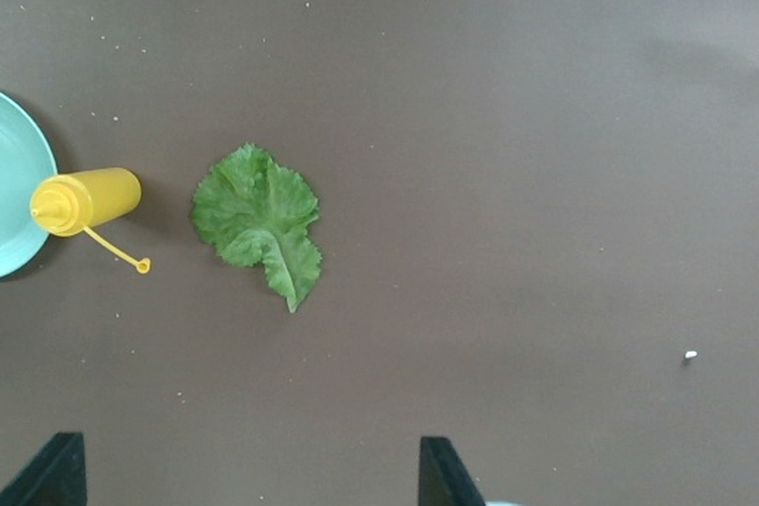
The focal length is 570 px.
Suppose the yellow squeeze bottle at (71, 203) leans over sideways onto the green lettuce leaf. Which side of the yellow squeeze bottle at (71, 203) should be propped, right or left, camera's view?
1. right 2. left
1
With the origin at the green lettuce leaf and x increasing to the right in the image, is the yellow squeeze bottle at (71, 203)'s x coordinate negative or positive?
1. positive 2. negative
2
